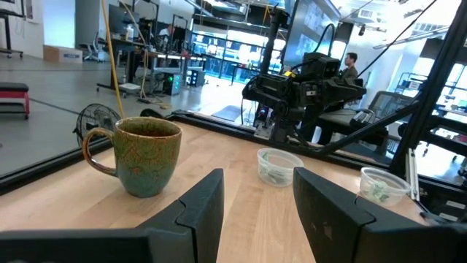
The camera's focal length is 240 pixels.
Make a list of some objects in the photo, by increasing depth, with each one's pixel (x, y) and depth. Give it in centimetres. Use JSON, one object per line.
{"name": "green ceramic mug", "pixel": [147, 149], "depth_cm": 34.8}
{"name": "clear plastic container", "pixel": [275, 166], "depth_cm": 50.4}
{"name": "clear plastic container", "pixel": [381, 187], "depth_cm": 53.2}
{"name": "black fan", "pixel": [94, 115], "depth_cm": 175.9}
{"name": "black office chair", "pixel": [384, 104], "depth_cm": 235.4}
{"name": "red stool", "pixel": [22, 86], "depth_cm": 267.3}
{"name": "large monitor", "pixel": [119, 18], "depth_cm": 428.4}
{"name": "computer tower", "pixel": [172, 83], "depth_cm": 531.8}
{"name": "computer tower", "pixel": [196, 78], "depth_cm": 559.9}
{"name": "cardboard box", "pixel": [50, 53], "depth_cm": 564.5}
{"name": "black office chair", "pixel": [92, 49], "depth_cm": 611.0}

